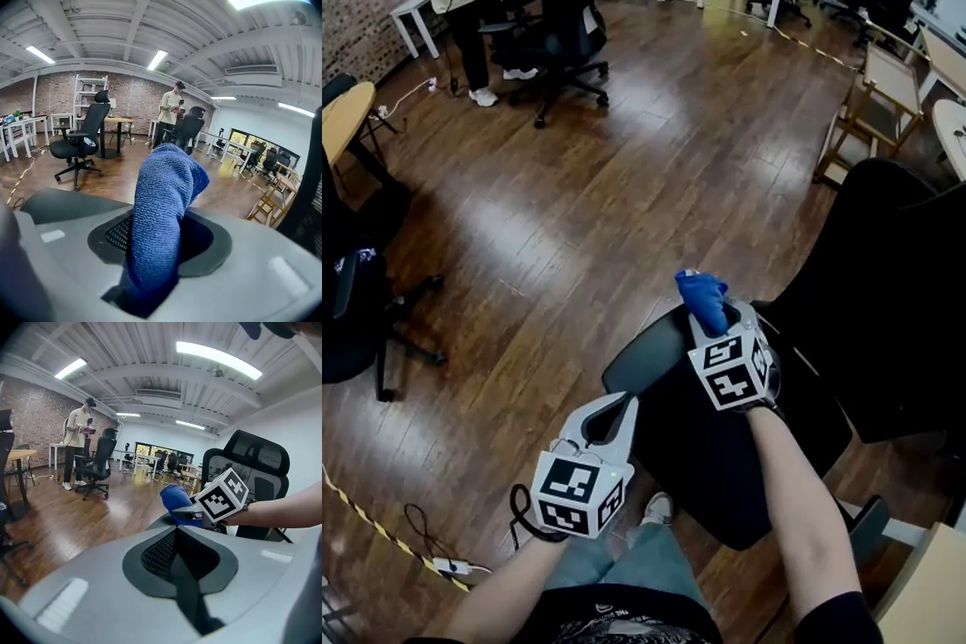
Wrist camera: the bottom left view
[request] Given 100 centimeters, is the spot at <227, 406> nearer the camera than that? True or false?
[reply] False
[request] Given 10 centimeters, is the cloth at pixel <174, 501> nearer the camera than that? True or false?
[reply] False
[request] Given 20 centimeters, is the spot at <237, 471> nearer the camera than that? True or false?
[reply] False
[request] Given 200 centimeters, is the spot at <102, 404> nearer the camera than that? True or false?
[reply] False
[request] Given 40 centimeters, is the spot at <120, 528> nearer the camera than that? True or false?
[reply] False
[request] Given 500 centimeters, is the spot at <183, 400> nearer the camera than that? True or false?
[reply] True
